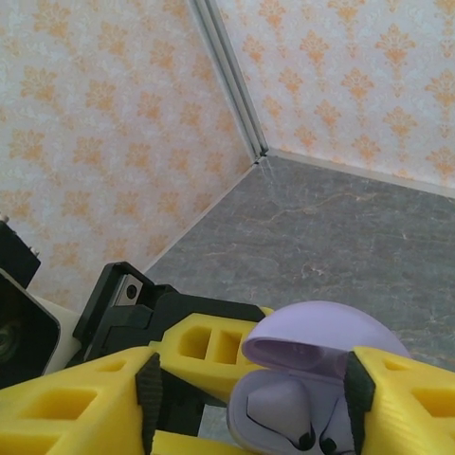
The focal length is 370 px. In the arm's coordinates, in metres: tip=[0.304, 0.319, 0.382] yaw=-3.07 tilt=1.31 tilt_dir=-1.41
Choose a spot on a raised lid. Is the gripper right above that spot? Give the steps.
Raised lid: at (324, 331)
Going straight down, the gripper lands at: (269, 385)
Offset right in the image ~ 0.019 m
Offset up in the image ~ 0.007 m
Image right, in the arm's axes = (cos(yaw), sin(yaw)) = (cos(-3.07), sin(-3.07)) = (-0.997, -0.072)
Image up, in the arm's axes = (-sin(yaw), cos(yaw)) = (0.072, -0.997)
Move = offset right * image right + offset up * image up = 0.019 * (-0.997, -0.072) + 0.007 * (0.072, -0.997) = (-0.018, -0.008) m
New position = tip + move = (0.304, 0.319) + (-0.018, -0.008) = (0.286, 0.311) m
Distance to move = sqrt((-0.018)**2 + (-0.008)**2) = 0.01970 m
Lined up (within 0.02 m)? 0.01970 < 0.02, so yes
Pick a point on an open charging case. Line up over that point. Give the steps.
Open charging case: at (295, 417)
Going straight down, the gripper lands at: (269, 385)
Offset right in the image ~ 0.005 m
Offset up in the image ~ -0.007 m
Image right, in the arm's axes = (cos(yaw), sin(yaw)) = (cos(-3.07), sin(-3.07)) = (-0.997, -0.072)
Image up, in the arm's axes = (-sin(yaw), cos(yaw)) = (0.072, -0.997)
Move = offset right * image right + offset up * image up = 0.005 * (-0.997, -0.072) + (-0.007) * (0.072, -0.997) = (-0.005, 0.007) m
New position = tip + move = (0.304, 0.319) + (-0.005, 0.007) = (0.299, 0.326) m
Distance to move = sqrt((-0.005)**2 + 0.007**2) = 0.009 m
Lined up to begin with (within 0.02 m)? 0.009 < 0.02, so yes
